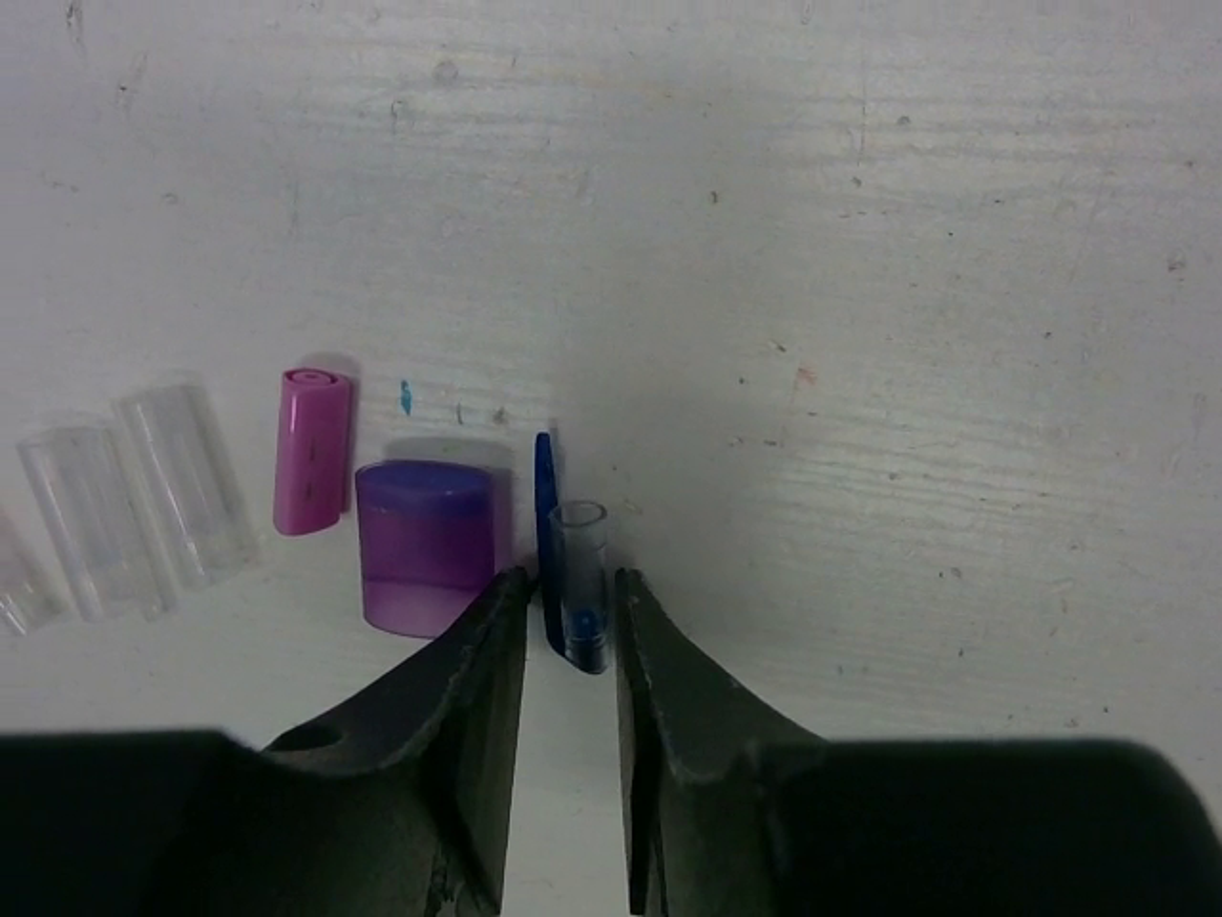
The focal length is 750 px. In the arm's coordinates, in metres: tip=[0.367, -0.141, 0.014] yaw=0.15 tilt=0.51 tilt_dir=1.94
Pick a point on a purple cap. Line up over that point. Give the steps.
Purple cap: at (426, 514)
Where the gripper would land: (581, 587)
Offset right in the picture ≈ -0.027 m
Offset up in the picture ≈ 0.018 m
Picture right, in the arm's axes = (cos(yaw), sin(yaw)) = (cos(0.15), sin(0.15)) = (0.989, 0.149)
Picture up, in the arm's axes = (-sin(yaw), cos(yaw)) = (-0.149, 0.989)
Move = offset right × picture right + offset up × picture up = -0.027 × (0.989, 0.149) + 0.018 × (-0.149, 0.989) = (-0.029, 0.014) m
Goal = tip + move = (0.367, -0.141) + (-0.029, 0.014) = (0.338, -0.127) m
Distance to move = √((-0.029)² + 0.014²) = 0.032 m
Lined up before the move (within 0.02 m)? 0.032 ≥ 0.02, so no
